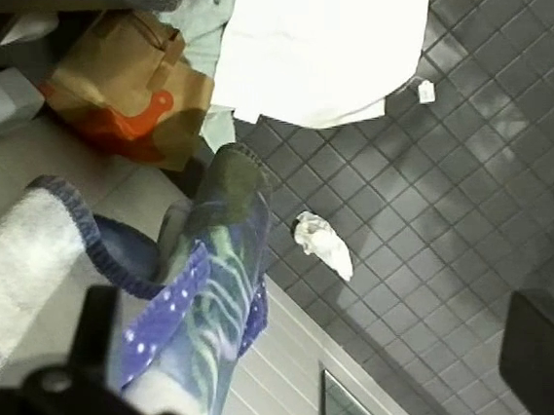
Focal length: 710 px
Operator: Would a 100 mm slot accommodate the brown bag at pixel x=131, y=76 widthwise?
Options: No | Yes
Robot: No
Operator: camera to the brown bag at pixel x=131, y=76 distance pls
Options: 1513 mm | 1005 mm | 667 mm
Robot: 1005 mm
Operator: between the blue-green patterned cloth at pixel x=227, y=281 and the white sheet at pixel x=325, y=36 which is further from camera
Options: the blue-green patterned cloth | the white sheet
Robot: the white sheet
